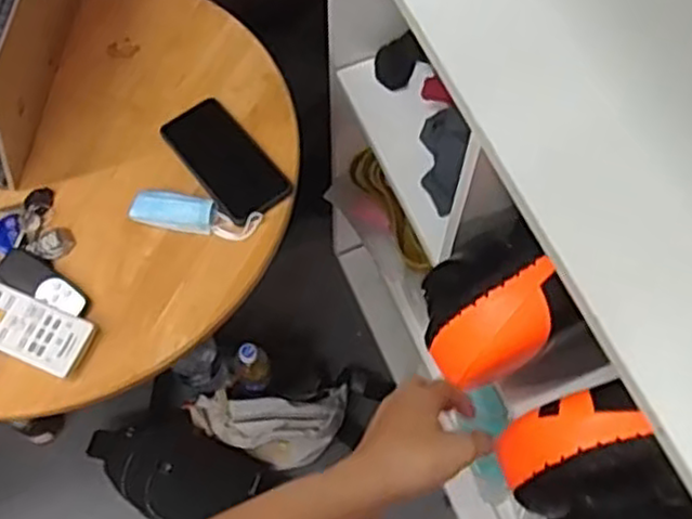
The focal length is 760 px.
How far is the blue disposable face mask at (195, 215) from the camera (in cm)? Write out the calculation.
Opposite edges: (131, 203), (257, 227)
Real size across the line of sight ≈ 14.1 cm
Apparent size = √((257 - 131)² + (227 - 203)²) = 128 px
Distance from the camera = focal length × real size / apparent size = 760 × 14.1 / 128 = 83.7 cm
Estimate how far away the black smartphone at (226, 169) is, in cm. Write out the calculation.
Opposite edges: (186, 110), (265, 213)
Real size across the line of sight ≈ 14.9 cm
Apparent size = √((265 - 186)² + (213 - 110)²) = 130 px
Distance from the camera = focal length × real size / apparent size = 760 × 14.9 / 130 = 87.1 cm
